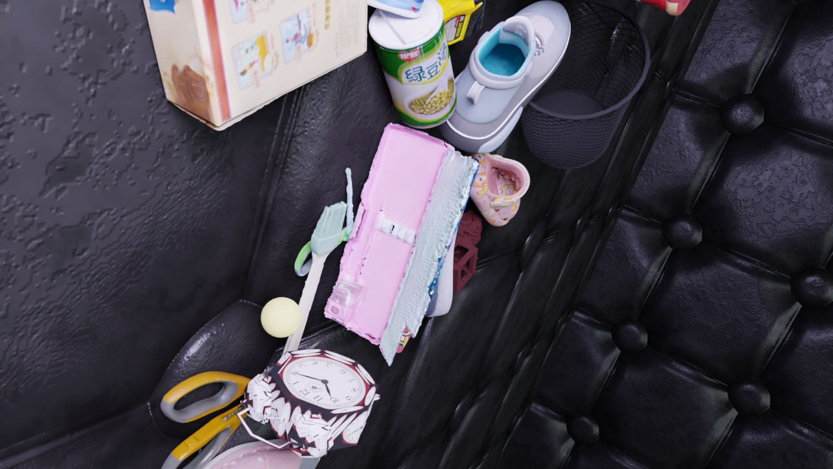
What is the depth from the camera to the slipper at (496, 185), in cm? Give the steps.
Edge pixels: (499, 155), (499, 226)
Real size parallel to the image plane ≈ 10.8 cm
Apparent size = 226 - 155 = 71 px
Focal length ≈ 600 px
Depth = focal length × real size / apparent size = 600 × 10.8 / 71 = 91.3 cm
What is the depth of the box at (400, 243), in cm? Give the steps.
Edge pixels: (435, 137), (368, 341)
Real size parallel to the image plane ≈ 22.3 cm
Apparent size = √((435 - 368)² + (341 - 137)²) = 215 px
Depth = focal length × real size / apparent size = 600 × 22.3 / 215 = 62.2 cm
